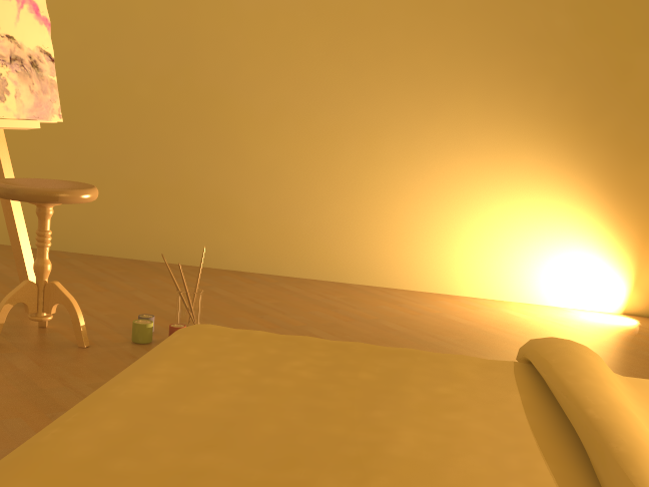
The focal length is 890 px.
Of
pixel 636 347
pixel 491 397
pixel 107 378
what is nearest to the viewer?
pixel 491 397

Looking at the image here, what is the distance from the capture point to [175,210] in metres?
4.77

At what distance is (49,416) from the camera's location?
2441mm

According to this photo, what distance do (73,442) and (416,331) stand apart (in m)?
2.67

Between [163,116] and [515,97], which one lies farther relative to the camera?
[163,116]

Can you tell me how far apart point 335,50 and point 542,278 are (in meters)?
1.57

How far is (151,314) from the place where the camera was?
3666 mm

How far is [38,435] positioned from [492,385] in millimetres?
784

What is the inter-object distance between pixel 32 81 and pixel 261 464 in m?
2.81

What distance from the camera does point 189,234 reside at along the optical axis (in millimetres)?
4774

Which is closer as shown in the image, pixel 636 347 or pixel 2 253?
pixel 636 347

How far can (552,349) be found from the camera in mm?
1650

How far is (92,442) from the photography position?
3.89ft

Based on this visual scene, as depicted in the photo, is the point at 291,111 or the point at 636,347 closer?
the point at 636,347

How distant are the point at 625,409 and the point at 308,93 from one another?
11.4ft

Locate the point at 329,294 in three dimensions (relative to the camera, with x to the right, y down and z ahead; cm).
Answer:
(2, 25, 436)

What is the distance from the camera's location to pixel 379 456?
3.97ft

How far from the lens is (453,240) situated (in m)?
4.56

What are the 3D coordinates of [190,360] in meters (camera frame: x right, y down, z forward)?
(-0.24, 0.21, 1.59)

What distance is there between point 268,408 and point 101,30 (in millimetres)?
3759

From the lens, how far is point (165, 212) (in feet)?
15.7

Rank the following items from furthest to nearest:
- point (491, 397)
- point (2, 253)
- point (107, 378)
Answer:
1. point (2, 253)
2. point (107, 378)
3. point (491, 397)

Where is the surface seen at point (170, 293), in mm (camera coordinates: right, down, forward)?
(-699, 226, 4086)
